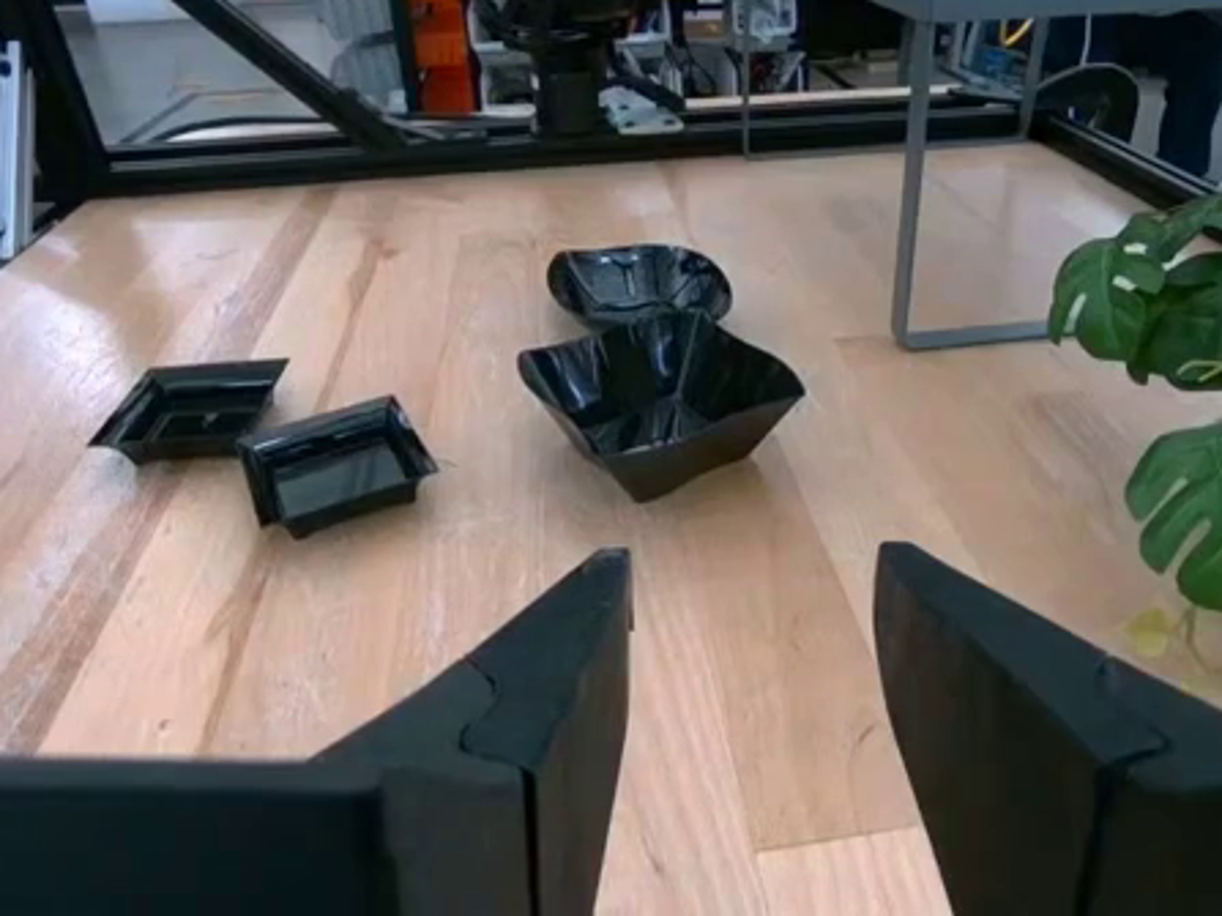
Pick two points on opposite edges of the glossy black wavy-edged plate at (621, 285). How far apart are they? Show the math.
Actual size ≈ 8.7 cm
Edges: (554, 292), (725, 278)
Size in the image = sqrt((725 - 554)^2 + (292 - 278)^2) = 172 px
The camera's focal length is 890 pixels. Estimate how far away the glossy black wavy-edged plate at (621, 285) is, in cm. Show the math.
Depth = focal length * actual size / size in the image = 890 * 8.7 / 172 = 45.0 cm
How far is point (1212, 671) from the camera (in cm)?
25.4
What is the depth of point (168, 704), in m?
0.25
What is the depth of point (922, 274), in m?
0.48
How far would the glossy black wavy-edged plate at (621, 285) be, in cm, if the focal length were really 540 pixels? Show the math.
Depth = focal length * actual size / size in the image = 540 * 8.7 / 172 = 27.3 cm
